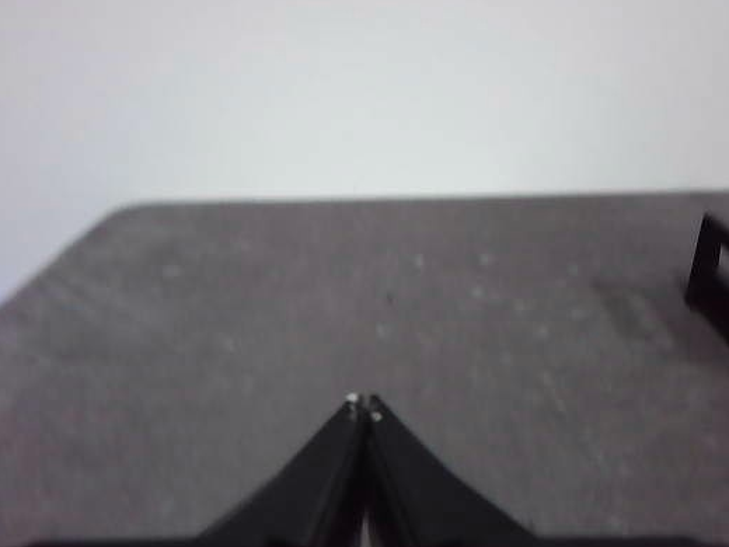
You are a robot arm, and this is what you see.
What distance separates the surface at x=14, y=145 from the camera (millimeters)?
782 millimetres.
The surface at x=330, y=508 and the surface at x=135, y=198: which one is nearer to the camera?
The surface at x=330, y=508.
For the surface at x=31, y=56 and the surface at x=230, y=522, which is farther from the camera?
The surface at x=31, y=56.
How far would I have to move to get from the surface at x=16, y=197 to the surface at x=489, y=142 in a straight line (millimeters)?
596 millimetres.
